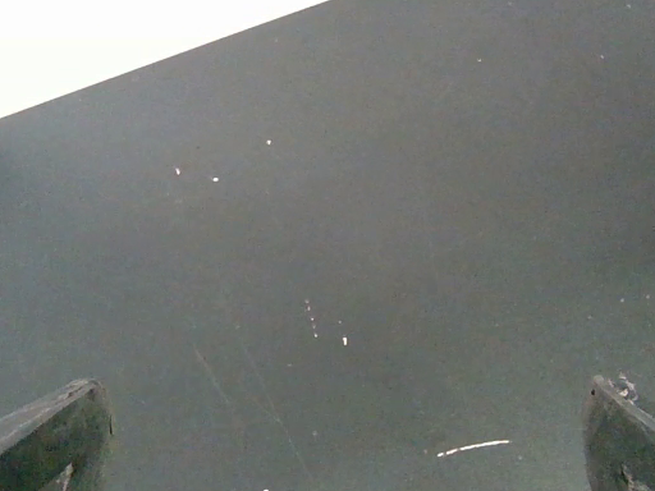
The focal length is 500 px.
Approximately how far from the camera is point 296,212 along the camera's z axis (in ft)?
1.328

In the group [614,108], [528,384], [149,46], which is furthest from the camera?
[149,46]

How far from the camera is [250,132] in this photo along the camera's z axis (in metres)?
0.467

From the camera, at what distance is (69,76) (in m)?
0.545

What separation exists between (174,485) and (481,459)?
0.183 m

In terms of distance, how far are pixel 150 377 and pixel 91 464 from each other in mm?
278

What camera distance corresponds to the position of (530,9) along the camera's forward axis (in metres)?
0.489

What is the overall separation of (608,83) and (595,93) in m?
0.017

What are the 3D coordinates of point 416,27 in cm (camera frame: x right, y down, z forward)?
(9.1, -22.3, 50.6)

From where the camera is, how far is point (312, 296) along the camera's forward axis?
14.21 inches

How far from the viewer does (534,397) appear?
294 mm

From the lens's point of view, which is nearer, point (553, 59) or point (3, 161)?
point (553, 59)

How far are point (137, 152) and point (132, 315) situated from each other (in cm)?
17.5

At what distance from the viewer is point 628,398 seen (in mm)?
82

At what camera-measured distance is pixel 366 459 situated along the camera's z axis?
0.967 ft

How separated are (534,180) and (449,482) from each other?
8.85 inches

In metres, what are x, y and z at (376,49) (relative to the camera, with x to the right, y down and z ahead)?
(0.050, -0.197, 0.499)

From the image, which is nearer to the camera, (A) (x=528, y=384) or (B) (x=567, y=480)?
(B) (x=567, y=480)

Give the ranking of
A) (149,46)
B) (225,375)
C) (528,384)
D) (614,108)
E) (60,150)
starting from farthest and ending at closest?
(149,46), (60,150), (614,108), (225,375), (528,384)

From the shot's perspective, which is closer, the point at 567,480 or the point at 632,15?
the point at 567,480

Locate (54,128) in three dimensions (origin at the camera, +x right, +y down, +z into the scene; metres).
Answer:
(-0.284, -0.122, 0.527)

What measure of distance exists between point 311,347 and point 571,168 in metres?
0.238

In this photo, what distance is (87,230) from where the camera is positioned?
439 mm
